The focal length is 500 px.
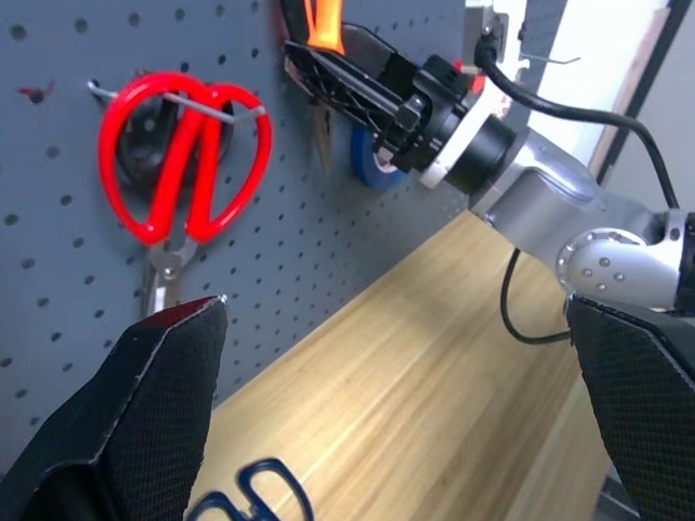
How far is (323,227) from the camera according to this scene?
1.474ft

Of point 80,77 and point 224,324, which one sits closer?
point 224,324

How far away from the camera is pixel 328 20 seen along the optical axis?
27.2 cm

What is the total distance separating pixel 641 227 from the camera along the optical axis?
0.271 meters

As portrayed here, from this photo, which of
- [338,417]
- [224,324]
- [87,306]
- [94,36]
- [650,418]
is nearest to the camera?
[650,418]

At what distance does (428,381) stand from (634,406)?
0.388m

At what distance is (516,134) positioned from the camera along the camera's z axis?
0.958 ft

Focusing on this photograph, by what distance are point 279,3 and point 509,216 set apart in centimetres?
17.9

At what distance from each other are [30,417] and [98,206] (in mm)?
140

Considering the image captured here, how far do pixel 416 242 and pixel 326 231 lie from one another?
193mm

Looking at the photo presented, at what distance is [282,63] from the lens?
12.07 inches

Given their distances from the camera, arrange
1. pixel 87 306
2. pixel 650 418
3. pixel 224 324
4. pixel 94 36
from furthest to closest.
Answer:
pixel 87 306 > pixel 94 36 > pixel 224 324 > pixel 650 418

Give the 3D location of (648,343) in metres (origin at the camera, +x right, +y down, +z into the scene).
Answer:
(0.047, 0.013, 0.075)

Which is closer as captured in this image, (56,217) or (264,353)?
(56,217)

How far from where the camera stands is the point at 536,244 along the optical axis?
29.0cm

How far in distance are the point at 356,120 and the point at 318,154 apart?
85mm

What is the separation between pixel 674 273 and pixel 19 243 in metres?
0.334

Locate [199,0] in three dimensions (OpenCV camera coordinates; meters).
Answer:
(-0.074, -0.130, 0.246)

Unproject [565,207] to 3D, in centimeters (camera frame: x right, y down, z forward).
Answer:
(12.1, -3.0, 27.2)

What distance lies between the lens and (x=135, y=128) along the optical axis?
0.759ft

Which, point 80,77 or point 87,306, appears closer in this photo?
point 80,77

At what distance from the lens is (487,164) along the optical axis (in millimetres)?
286

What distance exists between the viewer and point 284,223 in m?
0.396
